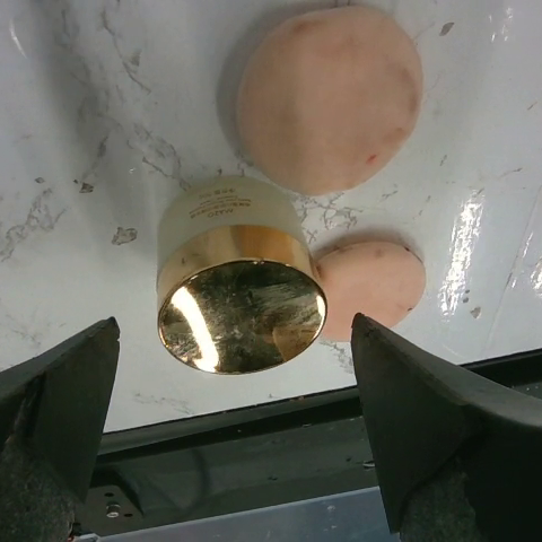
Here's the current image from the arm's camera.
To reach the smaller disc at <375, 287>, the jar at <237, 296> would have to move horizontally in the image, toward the right.
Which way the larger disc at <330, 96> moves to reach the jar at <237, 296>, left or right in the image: left.
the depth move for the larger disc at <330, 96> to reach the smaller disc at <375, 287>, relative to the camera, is farther
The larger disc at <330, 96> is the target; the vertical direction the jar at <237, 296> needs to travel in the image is up.
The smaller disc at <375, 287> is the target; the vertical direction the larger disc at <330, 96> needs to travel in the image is down.
